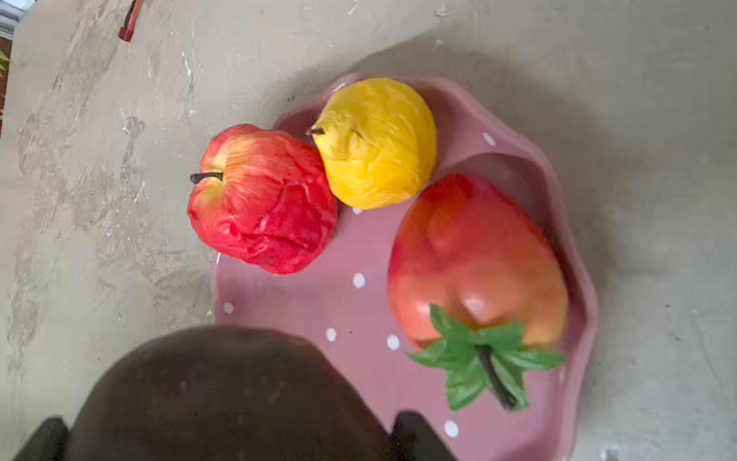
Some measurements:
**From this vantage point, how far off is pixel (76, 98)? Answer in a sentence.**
It's roughly 49.4 cm from the lens.

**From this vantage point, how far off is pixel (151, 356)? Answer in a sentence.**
It's roughly 8.5 cm from the lens.

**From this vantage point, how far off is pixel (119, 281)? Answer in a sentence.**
It's roughly 41.1 cm from the lens.

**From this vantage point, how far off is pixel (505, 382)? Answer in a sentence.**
It's roughly 20.2 cm from the lens.

